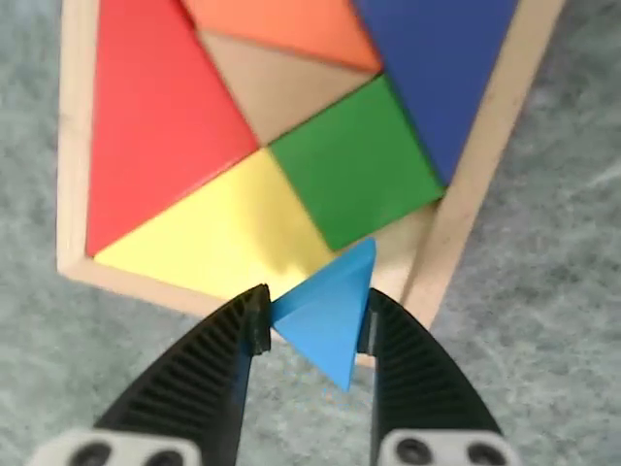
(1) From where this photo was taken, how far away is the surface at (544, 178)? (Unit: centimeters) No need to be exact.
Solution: Roughly 12 cm.
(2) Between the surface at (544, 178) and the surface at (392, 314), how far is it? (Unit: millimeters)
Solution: roughly 59 mm
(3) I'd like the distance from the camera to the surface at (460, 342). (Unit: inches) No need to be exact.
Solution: I'd say 6 in.
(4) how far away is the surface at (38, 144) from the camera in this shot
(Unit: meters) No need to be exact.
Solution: Depth: 0.16 m.
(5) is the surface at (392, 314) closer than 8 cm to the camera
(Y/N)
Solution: N
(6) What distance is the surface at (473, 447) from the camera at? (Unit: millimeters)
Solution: The camera is 75 mm from the surface at (473, 447).
